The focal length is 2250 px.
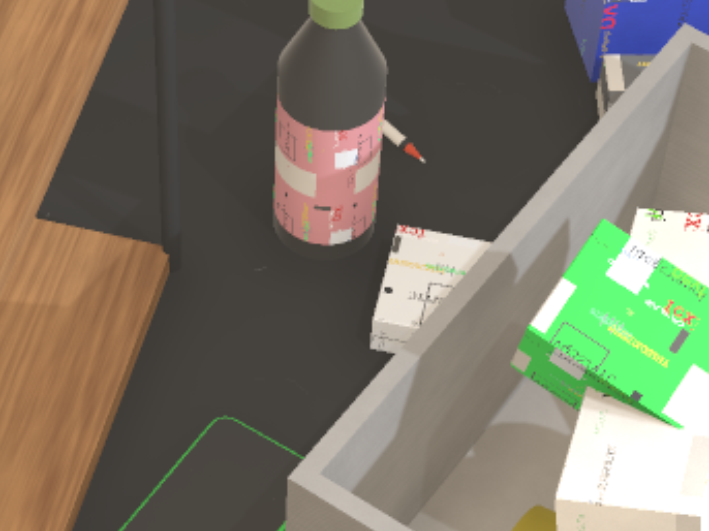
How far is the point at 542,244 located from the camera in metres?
1.199

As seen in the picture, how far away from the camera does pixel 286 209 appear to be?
134.4 centimetres

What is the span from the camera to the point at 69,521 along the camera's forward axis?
1225mm

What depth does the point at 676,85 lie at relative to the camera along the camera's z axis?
1.274 m

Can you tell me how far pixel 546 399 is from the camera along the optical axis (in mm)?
1303

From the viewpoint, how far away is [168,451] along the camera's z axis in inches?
50.08

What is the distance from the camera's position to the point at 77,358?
1.290m
